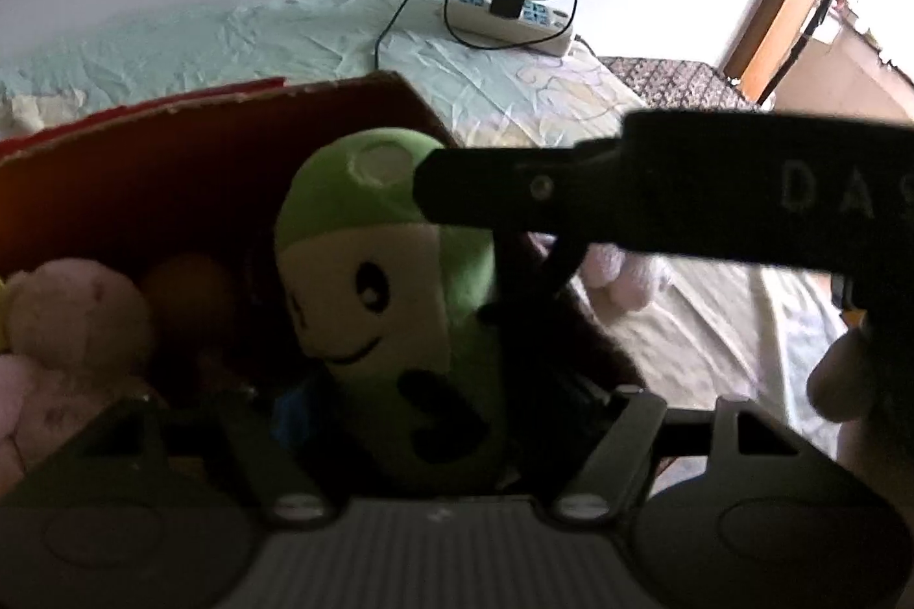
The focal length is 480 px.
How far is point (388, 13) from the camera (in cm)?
52.0
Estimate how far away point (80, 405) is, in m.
0.110
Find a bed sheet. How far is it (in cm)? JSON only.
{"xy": [750, 331], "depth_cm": 32.8}
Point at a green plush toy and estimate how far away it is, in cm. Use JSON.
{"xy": [386, 289], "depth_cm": 12.6}
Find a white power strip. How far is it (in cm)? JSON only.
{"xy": [469, 0], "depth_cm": 52.1}
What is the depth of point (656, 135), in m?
0.054
